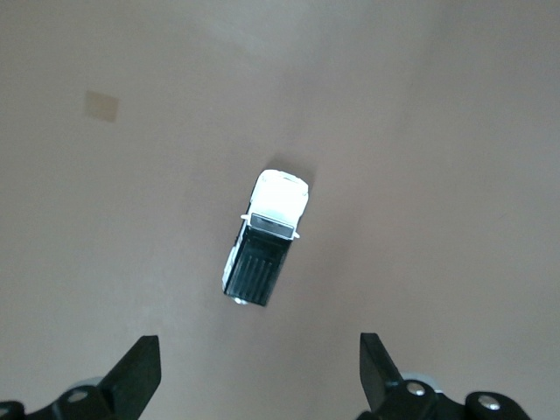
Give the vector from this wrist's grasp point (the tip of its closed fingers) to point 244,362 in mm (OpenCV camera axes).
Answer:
(-34, 110, 226)

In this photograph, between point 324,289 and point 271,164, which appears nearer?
point 271,164

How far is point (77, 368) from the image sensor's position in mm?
379

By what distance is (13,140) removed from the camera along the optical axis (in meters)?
0.315

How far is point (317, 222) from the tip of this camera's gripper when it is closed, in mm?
202

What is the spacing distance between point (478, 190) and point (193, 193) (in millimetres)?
295

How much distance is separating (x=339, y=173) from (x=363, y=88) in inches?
3.30

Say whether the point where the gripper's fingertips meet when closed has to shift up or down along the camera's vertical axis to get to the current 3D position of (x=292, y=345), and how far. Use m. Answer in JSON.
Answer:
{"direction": "down", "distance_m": 0.089}

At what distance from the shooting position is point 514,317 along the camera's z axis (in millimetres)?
395

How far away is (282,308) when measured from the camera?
14.82 inches

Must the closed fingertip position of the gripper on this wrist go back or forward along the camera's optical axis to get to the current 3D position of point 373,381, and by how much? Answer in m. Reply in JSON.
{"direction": "back", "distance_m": 0.039}

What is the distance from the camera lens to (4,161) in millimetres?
320

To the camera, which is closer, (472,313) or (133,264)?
(133,264)

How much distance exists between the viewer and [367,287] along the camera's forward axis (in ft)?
1.232

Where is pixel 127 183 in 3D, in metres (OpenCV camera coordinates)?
(-0.152, -0.030, 0.331)

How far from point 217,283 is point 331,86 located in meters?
0.231

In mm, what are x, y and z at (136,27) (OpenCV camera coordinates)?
(-129, -165, 298)

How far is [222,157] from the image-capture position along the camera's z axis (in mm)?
332

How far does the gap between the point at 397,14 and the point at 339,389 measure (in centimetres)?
40.9

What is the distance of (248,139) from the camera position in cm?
32.9

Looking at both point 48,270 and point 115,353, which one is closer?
point 48,270

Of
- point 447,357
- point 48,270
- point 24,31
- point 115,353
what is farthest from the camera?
point 447,357

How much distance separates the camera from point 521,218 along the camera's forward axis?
14.37 inches

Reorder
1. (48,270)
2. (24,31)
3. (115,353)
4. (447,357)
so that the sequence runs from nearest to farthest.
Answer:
(24,31) < (48,270) < (115,353) < (447,357)

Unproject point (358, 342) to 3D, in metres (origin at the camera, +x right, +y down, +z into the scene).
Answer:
(0.088, 0.150, 0.393)

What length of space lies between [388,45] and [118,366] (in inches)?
12.85

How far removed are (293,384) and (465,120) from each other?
1.140ft
